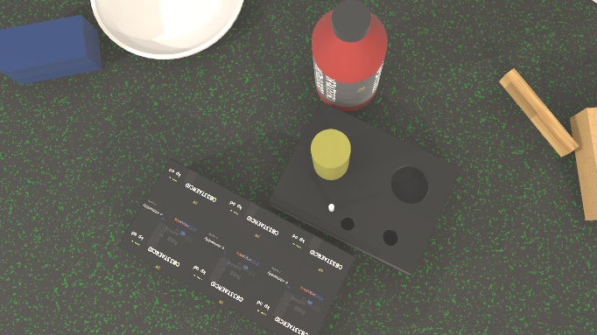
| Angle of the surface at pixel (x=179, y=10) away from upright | 90 deg |
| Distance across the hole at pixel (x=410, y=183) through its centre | 3.6 cm |
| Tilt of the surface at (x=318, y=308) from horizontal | 0 deg |
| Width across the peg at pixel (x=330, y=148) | 3.3 cm |
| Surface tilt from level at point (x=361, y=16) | 0 deg |
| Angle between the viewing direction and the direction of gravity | 10 deg |
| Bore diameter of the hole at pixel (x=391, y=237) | 1.5 cm |
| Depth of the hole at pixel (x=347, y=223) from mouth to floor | 2.0 cm |
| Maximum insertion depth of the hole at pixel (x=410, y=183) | 1.4 cm |
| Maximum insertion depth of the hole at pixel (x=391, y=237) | 2.1 cm |
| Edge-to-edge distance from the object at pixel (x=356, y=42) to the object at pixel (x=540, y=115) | 12.4 cm |
